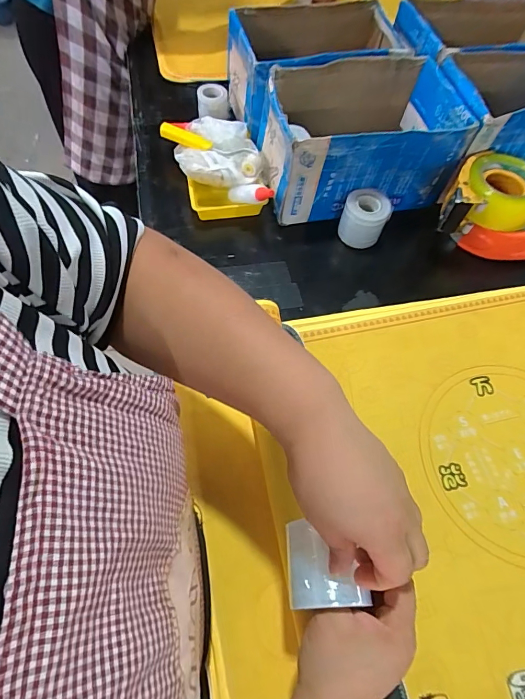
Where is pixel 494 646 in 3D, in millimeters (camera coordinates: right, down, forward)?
(231, 295, 404)

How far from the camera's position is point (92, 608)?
0.174 meters

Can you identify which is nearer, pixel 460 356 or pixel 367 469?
pixel 367 469

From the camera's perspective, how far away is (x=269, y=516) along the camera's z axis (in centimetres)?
43.9

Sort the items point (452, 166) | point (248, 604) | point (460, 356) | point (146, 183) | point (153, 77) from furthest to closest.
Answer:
1. point (153, 77)
2. point (146, 183)
3. point (452, 166)
4. point (460, 356)
5. point (248, 604)

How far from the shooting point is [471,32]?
0.767m

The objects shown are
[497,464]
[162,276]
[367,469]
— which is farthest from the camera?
[497,464]

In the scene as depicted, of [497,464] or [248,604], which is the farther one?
[497,464]

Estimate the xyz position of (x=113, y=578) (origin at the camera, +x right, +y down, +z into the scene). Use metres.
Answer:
(-0.068, 0.105, 0.187)

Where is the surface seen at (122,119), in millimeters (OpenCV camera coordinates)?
(-329, -538, 953)

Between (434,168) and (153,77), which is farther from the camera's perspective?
(153,77)

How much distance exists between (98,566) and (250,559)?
284 mm

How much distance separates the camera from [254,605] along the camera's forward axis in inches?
16.11

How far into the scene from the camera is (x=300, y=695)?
29.2 centimetres

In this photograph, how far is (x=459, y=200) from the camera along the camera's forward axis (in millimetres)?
557

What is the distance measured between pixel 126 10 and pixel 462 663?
45.30 inches

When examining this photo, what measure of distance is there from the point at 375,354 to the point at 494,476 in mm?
201

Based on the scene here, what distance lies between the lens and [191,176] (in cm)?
62.6

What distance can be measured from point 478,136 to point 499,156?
56mm

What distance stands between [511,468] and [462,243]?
35.2 centimetres

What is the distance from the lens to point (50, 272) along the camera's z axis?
235 millimetres

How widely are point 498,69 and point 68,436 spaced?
2.819 feet

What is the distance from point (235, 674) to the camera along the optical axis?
0.381m
